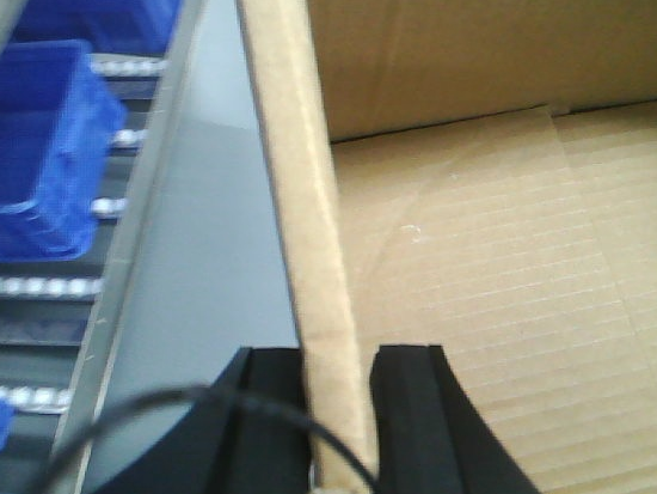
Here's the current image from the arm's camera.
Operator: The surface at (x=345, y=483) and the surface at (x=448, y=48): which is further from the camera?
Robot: The surface at (x=448, y=48).
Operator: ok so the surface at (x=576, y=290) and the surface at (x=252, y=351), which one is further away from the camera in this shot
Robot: The surface at (x=576, y=290).
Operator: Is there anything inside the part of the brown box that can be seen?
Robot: No, the part in view looks empty.
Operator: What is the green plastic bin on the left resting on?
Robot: The bin is blue, and it's on a roller conveyor
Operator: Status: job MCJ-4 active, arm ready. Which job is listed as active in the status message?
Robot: The active job is MCJ-4.
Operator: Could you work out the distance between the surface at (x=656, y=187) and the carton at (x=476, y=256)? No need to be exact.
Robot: 0.11 m.
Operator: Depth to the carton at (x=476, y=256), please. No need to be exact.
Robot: 0.30 m.
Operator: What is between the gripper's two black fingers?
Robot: The edge of a cardboard box wall
